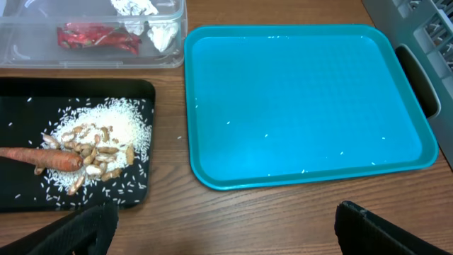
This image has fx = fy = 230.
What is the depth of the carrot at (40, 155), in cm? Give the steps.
Actual span ≈ 2.3 cm
Opposite edges: (39, 166), (42, 149)
Apparent span = √((42 - 39)² + (166 - 149)²) = 17 px
Distance = focal length · actual span / apparent span = 230 · 2.3 / 17 = 31.1 cm
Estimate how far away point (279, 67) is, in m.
0.427
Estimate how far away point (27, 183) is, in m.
0.311
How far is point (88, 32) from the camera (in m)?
0.330
